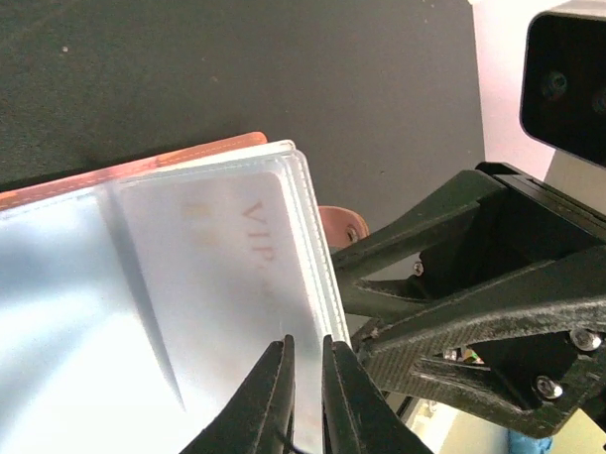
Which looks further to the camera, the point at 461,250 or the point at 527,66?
the point at 461,250

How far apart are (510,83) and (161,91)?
64.5 centimetres

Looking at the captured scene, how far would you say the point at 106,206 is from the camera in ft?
0.365

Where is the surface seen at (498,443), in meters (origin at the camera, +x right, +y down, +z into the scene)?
(0.265, 0.294, 0.520)

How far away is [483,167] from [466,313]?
0.298ft

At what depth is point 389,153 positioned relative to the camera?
29.6 cm

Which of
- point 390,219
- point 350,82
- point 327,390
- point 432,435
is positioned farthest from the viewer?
point 432,435

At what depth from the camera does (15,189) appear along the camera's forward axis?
0.323 feet

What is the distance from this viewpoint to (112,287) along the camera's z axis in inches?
4.43

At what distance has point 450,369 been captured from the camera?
118 millimetres

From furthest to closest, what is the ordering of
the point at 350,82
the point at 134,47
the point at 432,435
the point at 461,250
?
1. the point at 432,435
2. the point at 350,82
3. the point at 461,250
4. the point at 134,47

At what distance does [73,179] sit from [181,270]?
1.57 inches

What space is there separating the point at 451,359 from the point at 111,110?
0.135 metres

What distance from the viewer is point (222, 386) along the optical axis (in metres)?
0.119

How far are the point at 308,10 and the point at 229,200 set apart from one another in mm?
164

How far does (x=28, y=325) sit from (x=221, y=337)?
0.048 m

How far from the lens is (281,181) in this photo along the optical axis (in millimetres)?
85

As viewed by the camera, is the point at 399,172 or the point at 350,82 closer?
the point at 350,82

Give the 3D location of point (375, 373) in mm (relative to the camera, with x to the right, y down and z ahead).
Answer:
(19, 39, 103)

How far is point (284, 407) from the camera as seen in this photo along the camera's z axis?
0.230 feet

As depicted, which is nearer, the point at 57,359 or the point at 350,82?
the point at 57,359

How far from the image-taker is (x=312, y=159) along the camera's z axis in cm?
21.0

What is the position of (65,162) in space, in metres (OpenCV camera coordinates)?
(-0.066, -0.018, 0.109)
